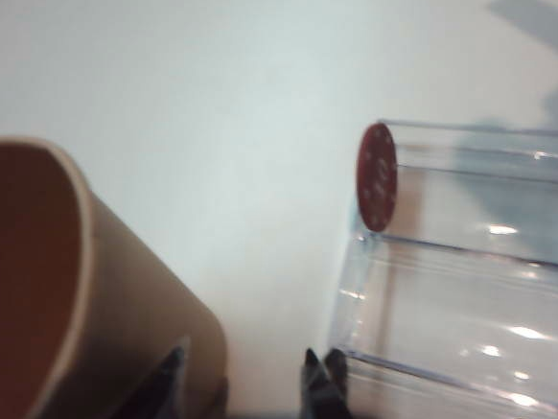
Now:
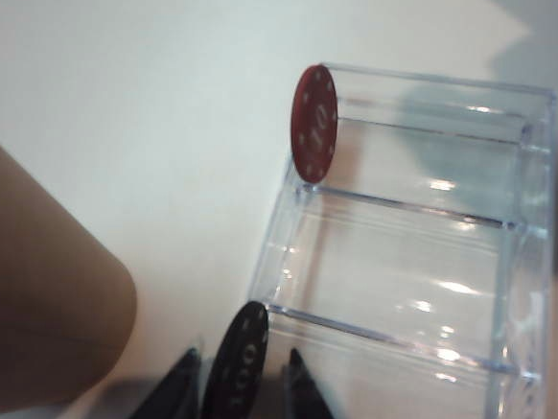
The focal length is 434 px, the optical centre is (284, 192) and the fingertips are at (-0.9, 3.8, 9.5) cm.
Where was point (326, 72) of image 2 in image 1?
[384, 128]
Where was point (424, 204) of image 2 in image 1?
[488, 250]
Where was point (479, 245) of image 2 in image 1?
[548, 289]
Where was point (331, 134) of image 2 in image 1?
[392, 183]
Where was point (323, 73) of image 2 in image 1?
[382, 129]
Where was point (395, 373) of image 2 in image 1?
[472, 417]
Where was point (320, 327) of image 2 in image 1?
[396, 372]
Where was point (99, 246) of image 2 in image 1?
[193, 297]
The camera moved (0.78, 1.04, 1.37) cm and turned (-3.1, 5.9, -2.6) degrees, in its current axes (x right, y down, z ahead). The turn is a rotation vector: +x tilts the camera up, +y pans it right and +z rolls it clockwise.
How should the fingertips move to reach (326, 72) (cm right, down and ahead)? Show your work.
Match in image 1: (384, 128)
Lens distortion: small
Corrected for the turn = (384, 128) rotated by (3.1, -5.9, 2.6) degrees = (342, 109)
Disparity in y = 109 − 72 = 37 px
Pixels from centre = 109 − 192 = -83 px
Depth = (focal length × move down − pixels from centre × move ahead) / disparity = (434 × 1.04 − (-83) × 1.37) / 37 = (451.36 − (-113.71)) / 37 = 565.07 / 37 = 15.3 cm
Right of the camera = (x − centre x) × depth / focal length = (326 − 284) × 15.3 / 434 = 1.5 cm
Down from the camera = (y − centre y) × depth / focal length = (72 − 192) × 15.3 / 434 = -4.2 cm
From the fingertips = (right, down, depth) − fingertips = (1.5, -4.2, 15.3) − (-0.9, 3.8, 9.5) = (2.4, -8.0, 5.8) cm
Would the fingertips close on that exact spot? no
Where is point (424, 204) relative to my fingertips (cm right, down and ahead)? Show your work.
Match in image 1: (488, 250)
Lens distortion: small
Corrected for the turn = (488, 250) rotated by (3.1, -5.9, 2.6) degrees = (433, 232)
Disparity in y = 232 − 204 = 28 px
Pixels from centre = 232 − 192 = 40 px
Depth = (focal length × move down − pixels from centre × move ahead) / disparity = (434 × 1.04 − 40 × 1.37) / 28 = (451.36 − 54.8) / 28 = 396.56 / 28 = 14.2 cm
Right of the camera = (x − centre x) × depth / focal length = (424 − 284) × 14.2 / 434 = 4.6 cm
Down from the camera = (y − centre y) × depth / focal length = (204 − 192) × 14.2 / 434 = 0.4 cm
From the fingertips = (right, down, depth) − fingertips = (4.6, 0.4, 14.2) − (-0.9, 3.8, 9.5) = (5.5, -3.4, 4.7) cm
Would the fingertips close on that exact spot? no
